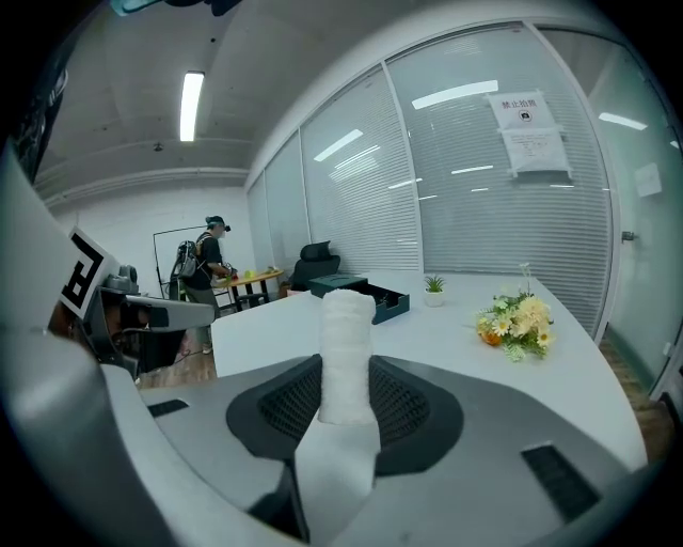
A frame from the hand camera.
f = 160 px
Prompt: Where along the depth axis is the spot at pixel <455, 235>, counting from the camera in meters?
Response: 0.78

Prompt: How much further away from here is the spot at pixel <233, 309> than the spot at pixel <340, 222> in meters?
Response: 1.61

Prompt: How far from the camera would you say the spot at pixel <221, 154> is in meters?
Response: 2.47

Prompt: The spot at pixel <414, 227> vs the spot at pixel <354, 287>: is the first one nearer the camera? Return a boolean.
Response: False

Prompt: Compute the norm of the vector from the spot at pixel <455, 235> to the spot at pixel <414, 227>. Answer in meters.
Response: 0.24

